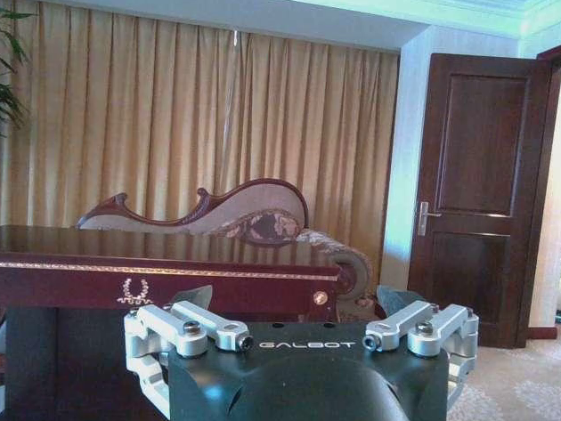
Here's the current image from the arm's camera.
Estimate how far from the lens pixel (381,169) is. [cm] 335.2 centimetres, roughly.
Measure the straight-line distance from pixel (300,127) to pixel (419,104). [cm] Around 107.1 centimetres, point to point.
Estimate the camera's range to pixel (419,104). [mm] Depth: 2506 millimetres.
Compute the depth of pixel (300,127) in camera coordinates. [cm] It's roughly 319.4 centimetres from the lens.
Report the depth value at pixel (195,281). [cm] Somewhere near 99.4 centimetres.
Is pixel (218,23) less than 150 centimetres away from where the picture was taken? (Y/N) N.
